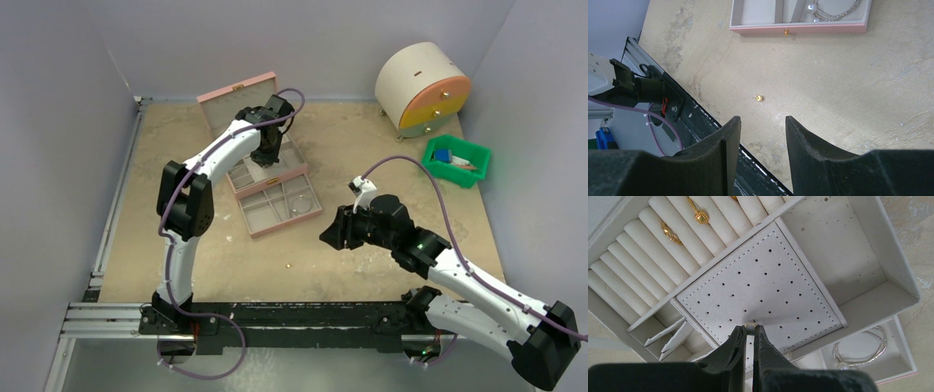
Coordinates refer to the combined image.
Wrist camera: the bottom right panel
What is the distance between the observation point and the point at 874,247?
0.15 metres

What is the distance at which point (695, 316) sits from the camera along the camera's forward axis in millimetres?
160

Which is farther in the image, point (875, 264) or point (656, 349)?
point (656, 349)

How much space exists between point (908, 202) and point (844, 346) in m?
0.17

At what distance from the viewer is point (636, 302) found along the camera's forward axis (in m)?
0.17

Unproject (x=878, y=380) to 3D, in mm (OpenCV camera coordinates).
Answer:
(144, 105, 222)

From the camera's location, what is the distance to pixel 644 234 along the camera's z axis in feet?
0.47

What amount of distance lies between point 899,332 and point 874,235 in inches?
4.73

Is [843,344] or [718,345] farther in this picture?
[843,344]

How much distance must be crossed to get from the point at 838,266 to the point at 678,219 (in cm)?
13.4

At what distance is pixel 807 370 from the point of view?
3.2 cm

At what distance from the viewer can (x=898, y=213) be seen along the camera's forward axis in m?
0.18

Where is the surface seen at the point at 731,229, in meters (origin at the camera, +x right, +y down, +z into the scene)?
(-0.022, -0.047, 0.135)

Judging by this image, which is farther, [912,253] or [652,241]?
[912,253]

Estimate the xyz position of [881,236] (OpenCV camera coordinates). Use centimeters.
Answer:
(8.0, -3.8, 12.3)

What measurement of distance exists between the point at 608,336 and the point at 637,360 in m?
0.06

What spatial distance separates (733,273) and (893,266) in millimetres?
116

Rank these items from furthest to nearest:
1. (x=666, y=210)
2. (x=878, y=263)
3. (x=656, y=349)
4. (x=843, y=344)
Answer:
(x=843, y=344)
(x=656, y=349)
(x=878, y=263)
(x=666, y=210)

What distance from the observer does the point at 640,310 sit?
17.0cm

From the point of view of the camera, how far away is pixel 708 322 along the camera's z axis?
16.1cm

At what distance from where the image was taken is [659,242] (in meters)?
0.15

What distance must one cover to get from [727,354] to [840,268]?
12.4 centimetres

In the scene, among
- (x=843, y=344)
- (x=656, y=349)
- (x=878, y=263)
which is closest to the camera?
(x=878, y=263)
